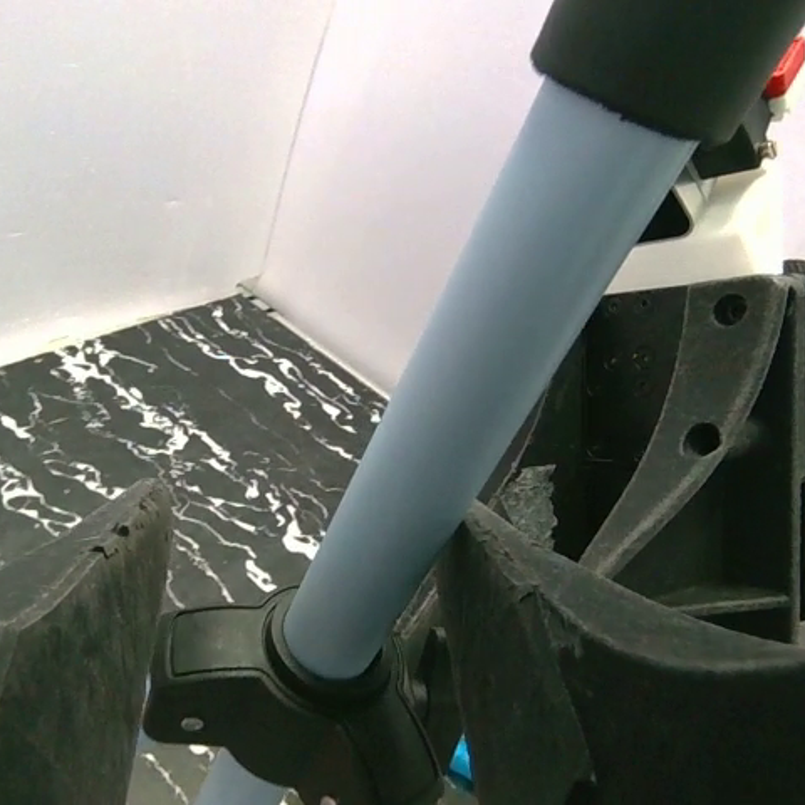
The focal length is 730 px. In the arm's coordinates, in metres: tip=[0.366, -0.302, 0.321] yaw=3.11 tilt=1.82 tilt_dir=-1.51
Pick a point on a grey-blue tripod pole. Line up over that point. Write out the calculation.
Grey-blue tripod pole: at (656, 66)
Spot straight below the gripper: below the picture
Error right in the picture ~ 0.013 m
Error up in the picture ~ -0.022 m (measured parallel to the ground, though from here the point appears above the landing spot)
Picture right, in the arm's axes = (cos(yaw), sin(yaw)) = (cos(3.11), sin(3.11)) = (-1.000, 0.032)
Picture up, in the arm's axes = (-sin(yaw), cos(yaw)) = (-0.032, -1.000)
Move = error right * picture right + error up * picture up = 0.013 * (-1.000, 0.032) + (-0.022) * (-0.032, -1.000) = (-0.012, 0.022) m
New position = tip + move = (0.366, -0.302) + (-0.012, 0.022) = (0.354, -0.280) m
Distance to move = sqrt((-0.012)**2 + 0.022**2) = 0.025 m
Lined up before the move (within 0.02 m)? 0.025 >= 0.02, so no
